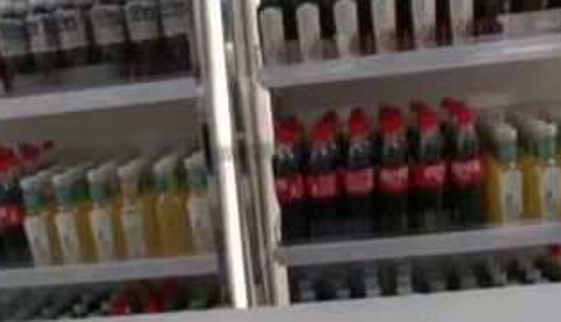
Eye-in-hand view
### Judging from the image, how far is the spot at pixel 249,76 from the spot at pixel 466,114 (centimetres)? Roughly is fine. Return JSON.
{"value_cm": 44}

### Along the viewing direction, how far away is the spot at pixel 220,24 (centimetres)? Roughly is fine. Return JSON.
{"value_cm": 107}

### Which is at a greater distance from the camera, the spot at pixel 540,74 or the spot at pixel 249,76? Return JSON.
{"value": "spot at pixel 540,74"}

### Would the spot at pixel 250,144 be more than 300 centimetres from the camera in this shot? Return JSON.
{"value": false}

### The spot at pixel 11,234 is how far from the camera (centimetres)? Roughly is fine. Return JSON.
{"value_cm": 130}

